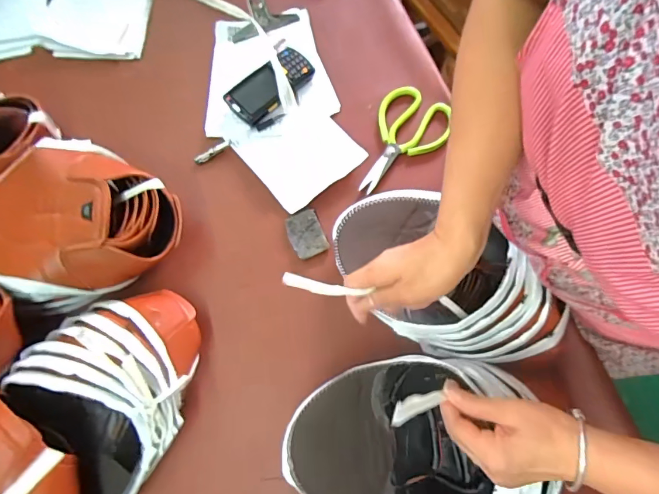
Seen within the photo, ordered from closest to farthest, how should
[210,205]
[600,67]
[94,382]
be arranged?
1. [600,67]
2. [94,382]
3. [210,205]

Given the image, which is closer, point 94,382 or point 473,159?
point 473,159

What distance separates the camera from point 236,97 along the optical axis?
641 mm

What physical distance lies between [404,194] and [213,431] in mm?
399

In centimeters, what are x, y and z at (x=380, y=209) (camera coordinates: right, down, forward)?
(7.1, -5.1, 56.7)

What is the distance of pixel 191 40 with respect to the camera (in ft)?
2.354

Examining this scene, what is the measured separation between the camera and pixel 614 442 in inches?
13.44

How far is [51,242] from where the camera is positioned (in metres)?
0.492

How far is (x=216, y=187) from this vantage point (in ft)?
2.070

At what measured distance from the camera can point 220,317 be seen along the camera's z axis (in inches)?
22.29

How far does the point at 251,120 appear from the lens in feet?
2.095

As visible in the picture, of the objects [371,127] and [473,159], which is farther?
[371,127]

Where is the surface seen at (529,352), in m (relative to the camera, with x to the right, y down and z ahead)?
(0.231, 0.121, 0.472)

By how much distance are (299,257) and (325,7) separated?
1.498 ft

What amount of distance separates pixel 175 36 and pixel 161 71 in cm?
6.6

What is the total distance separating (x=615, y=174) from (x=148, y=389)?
47.9 cm

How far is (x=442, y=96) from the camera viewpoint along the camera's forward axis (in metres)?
0.654

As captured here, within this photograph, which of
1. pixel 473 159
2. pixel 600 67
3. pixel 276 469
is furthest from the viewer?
pixel 276 469

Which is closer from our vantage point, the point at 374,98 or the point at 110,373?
the point at 110,373

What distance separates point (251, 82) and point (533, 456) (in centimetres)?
60.9

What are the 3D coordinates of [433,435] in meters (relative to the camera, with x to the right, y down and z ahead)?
(0.125, 0.225, 0.491)

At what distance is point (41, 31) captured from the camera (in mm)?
713

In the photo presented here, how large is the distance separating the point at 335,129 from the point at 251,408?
0.424 m
